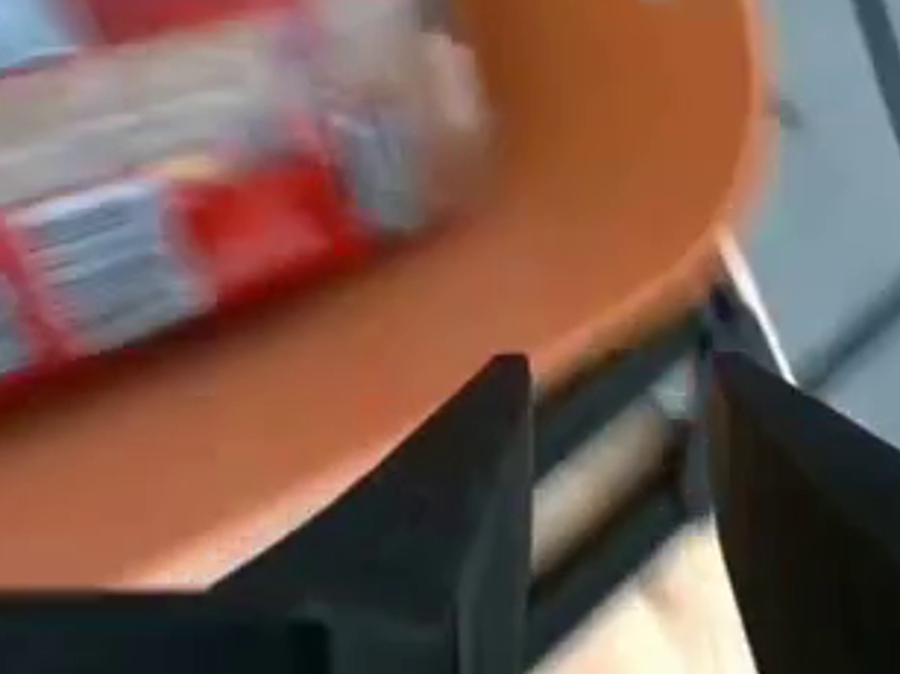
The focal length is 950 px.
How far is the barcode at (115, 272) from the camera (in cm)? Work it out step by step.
Real span ≈ 3.8 cm
Opposite edges: (82, 195), (142, 335)
Apparent span = √((142 - 82)² + (335 - 195)²) = 152 px
Distance from the camera = focal length · real span / apparent span = 950 · 3.8 / 152 = 23.8 cm
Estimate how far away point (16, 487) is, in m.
0.210
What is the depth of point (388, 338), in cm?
23.6
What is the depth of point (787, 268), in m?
1.662
